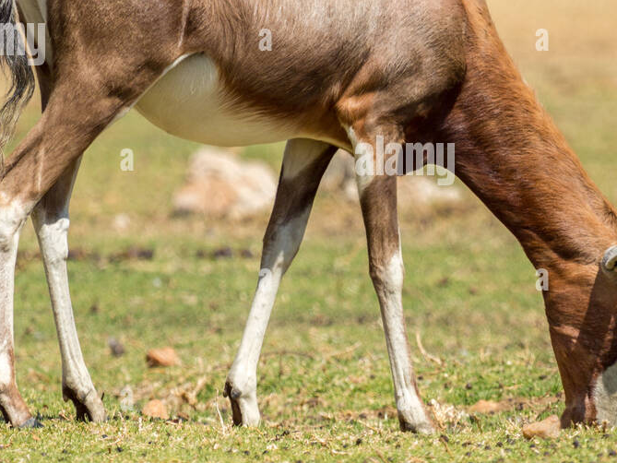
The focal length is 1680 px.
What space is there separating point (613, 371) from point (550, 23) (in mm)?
14901

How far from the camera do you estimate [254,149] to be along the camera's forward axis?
14.9m

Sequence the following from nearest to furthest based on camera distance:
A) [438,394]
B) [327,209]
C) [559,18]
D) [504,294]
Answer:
[438,394], [504,294], [327,209], [559,18]

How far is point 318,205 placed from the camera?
13.0 metres

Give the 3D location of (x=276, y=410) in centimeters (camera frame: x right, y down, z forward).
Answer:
(-14, 80, 755)

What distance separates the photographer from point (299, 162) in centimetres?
716

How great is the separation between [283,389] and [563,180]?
1837 millimetres

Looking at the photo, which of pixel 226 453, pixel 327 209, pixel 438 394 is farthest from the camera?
pixel 327 209

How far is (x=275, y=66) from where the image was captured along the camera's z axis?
21.6 ft

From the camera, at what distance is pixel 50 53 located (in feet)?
21.7

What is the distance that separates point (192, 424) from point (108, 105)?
1.35 m

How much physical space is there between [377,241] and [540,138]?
0.81 metres

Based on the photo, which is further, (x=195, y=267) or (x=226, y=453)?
(x=195, y=267)

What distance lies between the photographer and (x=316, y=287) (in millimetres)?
10459

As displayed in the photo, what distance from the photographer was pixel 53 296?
6.74 meters

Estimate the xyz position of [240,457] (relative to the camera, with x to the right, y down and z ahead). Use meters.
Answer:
(-0.25, 0.81, 6.09)

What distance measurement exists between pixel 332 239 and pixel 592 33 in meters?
9.79

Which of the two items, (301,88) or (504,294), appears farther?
(504,294)

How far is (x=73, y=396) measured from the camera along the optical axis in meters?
6.83

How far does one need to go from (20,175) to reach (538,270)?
209cm

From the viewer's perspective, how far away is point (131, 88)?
21.1 feet

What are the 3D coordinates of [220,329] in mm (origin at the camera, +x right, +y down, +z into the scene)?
(-483, 543, 9335)
